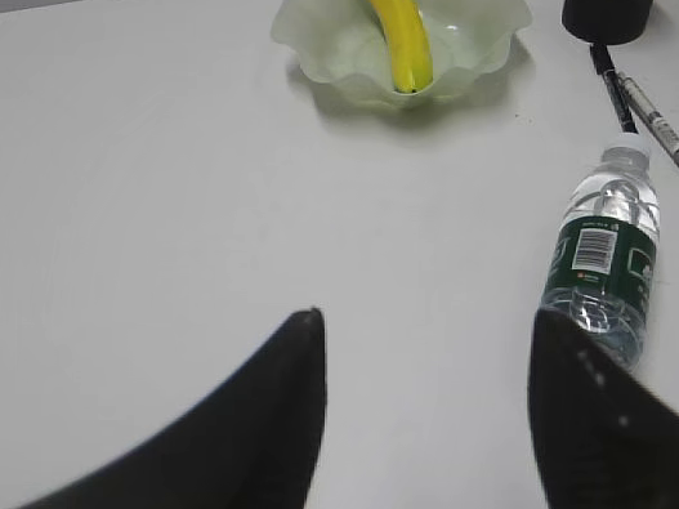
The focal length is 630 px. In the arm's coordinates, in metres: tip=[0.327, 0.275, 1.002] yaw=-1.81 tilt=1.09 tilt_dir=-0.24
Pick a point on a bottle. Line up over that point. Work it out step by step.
Bottle: at (603, 254)
Where the gripper would land: below the picture
Offset right in the picture ≈ 0.103 m
Offset up in the picture ≈ 0.156 m
Picture right, in the arm's axes = (cos(yaw), sin(yaw)) = (cos(-1.81), sin(-1.81)) = (-0.237, -0.972)
Picture up, in the arm's axes = (-sin(yaw), cos(yaw)) = (0.972, -0.237)
Move = offset right × picture right + offset up × picture up = 0.103 × (-0.237, -0.972) + 0.156 × (0.972, -0.237) = (0.127, -0.137) m
Goal = tip + move = (0.327, 0.275) + (0.127, -0.137) = (0.454, 0.138) m
Distance to move = √(0.127² + (-0.137)²) = 0.187 m
Lined up before moving (within 0.02 m)? 0.187 ≥ 0.02, so no
